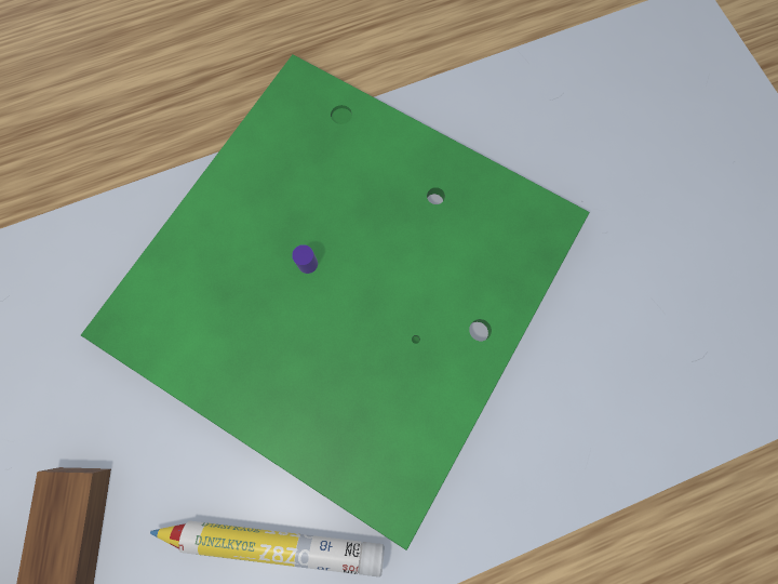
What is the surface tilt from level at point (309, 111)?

0°

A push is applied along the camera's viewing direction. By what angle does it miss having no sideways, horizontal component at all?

13°

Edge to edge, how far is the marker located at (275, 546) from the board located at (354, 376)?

0.4 cm

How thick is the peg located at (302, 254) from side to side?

1.2 cm

